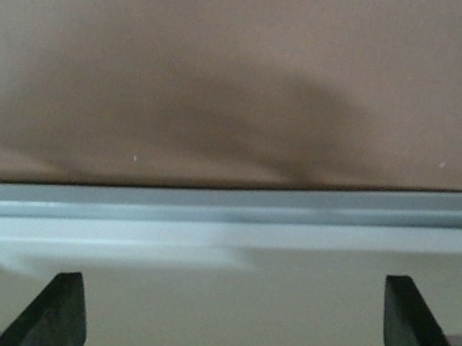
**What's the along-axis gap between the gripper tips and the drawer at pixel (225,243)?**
Estimated 2.5 centimetres.

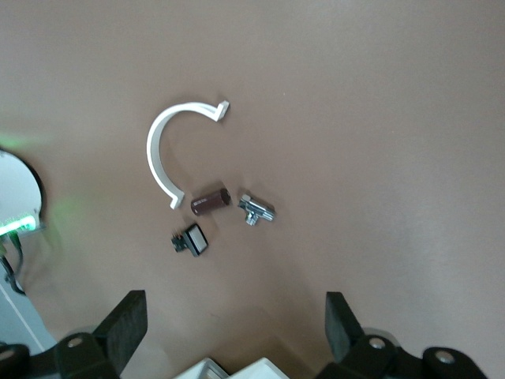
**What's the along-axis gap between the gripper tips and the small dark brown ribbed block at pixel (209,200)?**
Estimated 33.3 centimetres.

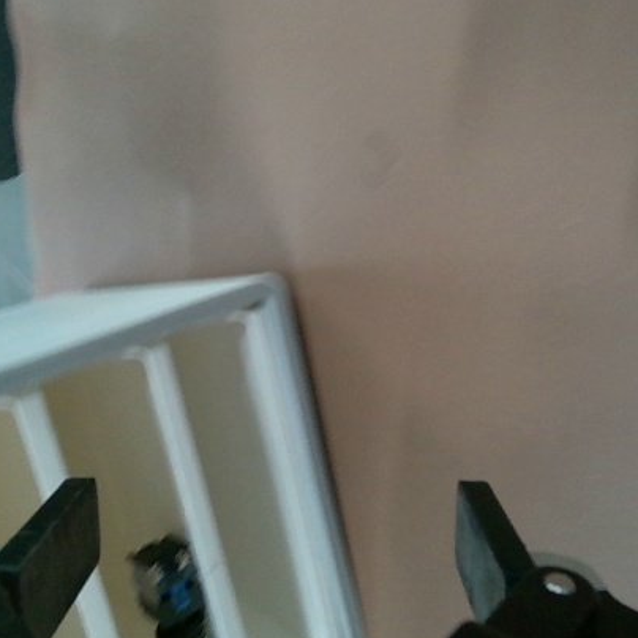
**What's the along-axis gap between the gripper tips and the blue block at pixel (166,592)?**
Estimated 19.0 centimetres.

